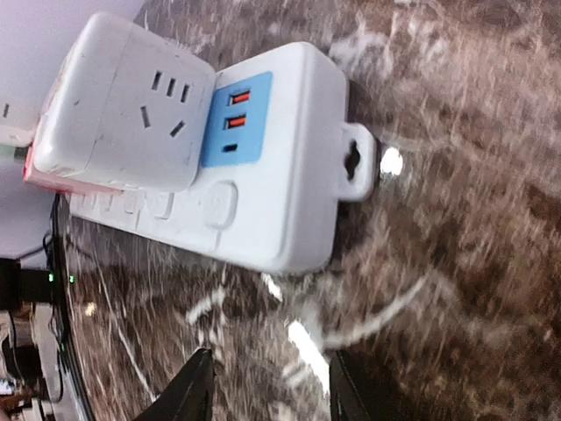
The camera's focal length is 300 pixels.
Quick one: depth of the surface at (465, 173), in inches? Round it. 3 inches
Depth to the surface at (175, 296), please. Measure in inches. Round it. 7 inches
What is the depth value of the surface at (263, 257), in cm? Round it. 8 centimetres
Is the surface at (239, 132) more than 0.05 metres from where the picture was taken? Yes
